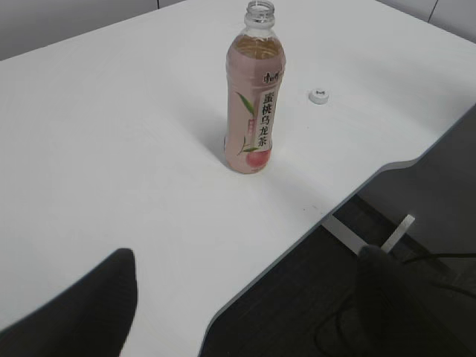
- the bottle separation from fingertips: 27.6 cm.
